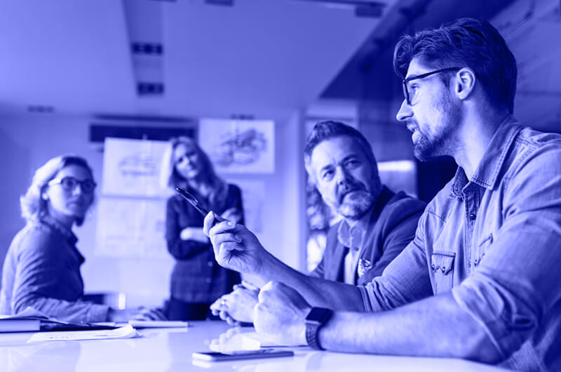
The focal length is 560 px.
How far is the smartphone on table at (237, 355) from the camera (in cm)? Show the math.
Edge pixels: (192, 357), (293, 352)
True span ≈ 16.0 cm
Apparent span = √((293 − 192)² + (357 − 352)²) = 101 px
Distance = focal length × true span ÷ apparent span = 560 × 16.0 ÷ 101 = 88.7 cm
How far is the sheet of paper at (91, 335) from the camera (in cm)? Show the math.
Edge pixels: (27, 341), (137, 331)
True span ≈ 25.5 cm
Apparent span = √((137 − 27)² + (341 − 331)²) = 110 px
Distance = focal length × true span ÷ apparent span = 560 × 25.5 ÷ 110 = 129.8 cm
